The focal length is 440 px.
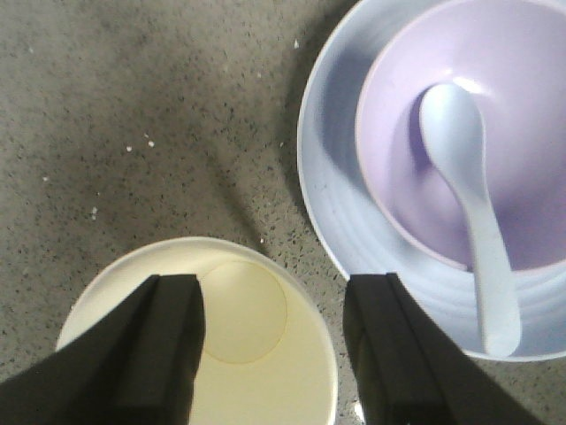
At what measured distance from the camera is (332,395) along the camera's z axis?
145 millimetres

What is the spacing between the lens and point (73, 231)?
27.7 centimetres

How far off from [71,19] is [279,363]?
25.4cm

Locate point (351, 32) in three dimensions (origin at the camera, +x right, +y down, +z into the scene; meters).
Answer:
(0.044, -0.091, 0.245)

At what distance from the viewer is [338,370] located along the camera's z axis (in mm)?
249

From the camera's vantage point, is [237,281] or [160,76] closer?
[237,281]

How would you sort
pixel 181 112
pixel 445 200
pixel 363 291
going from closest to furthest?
pixel 363 291 < pixel 445 200 < pixel 181 112

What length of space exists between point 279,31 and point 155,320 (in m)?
0.234

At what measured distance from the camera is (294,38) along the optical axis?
0.281 metres

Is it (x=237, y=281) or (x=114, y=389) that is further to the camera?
(x=237, y=281)

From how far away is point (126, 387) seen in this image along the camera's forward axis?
73mm

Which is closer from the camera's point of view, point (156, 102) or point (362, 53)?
point (362, 53)

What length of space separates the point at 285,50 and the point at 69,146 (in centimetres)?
15.2

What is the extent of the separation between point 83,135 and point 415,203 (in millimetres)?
211

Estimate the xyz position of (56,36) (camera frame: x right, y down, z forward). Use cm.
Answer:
(-14.4, -10.5, 29.1)

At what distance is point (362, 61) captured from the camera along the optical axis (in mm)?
251

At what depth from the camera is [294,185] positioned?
270mm

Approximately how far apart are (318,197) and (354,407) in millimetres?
124

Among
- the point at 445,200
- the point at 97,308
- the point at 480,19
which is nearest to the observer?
the point at 97,308

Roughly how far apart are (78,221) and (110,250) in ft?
0.092

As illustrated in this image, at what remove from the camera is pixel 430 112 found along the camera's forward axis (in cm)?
25.7

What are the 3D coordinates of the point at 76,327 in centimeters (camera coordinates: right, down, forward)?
(-6.9, 4.6, 15.4)

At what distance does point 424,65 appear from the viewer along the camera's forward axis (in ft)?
0.821
